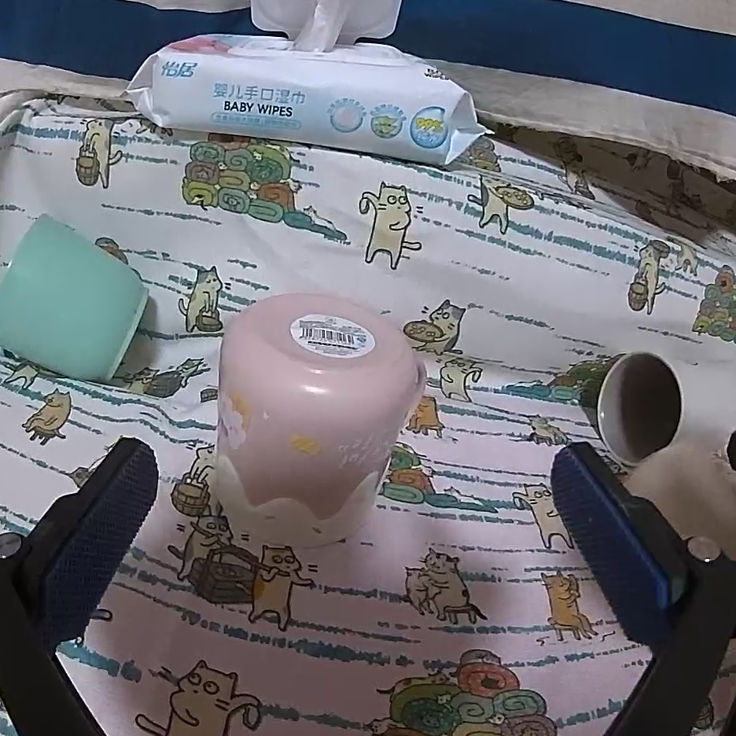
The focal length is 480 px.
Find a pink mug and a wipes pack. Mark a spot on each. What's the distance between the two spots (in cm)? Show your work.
Pink mug: at (320, 381), depth ≈ 17.2 cm
Wipes pack: at (320, 86), depth ≈ 25.6 cm
Gap in the image plane ≈ 15.2 cm
Depth gap = 25.6 - 17.2 = 8.4 cm
Straight-line distance = √(gap in the image plane² + depth gap²) = √(15.2² + 8.4²) = 17.4 cm
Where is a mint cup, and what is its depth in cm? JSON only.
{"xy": [67, 307], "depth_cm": 24.7}
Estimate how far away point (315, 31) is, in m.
0.272
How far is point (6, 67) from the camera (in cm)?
25.6
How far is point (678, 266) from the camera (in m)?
0.308
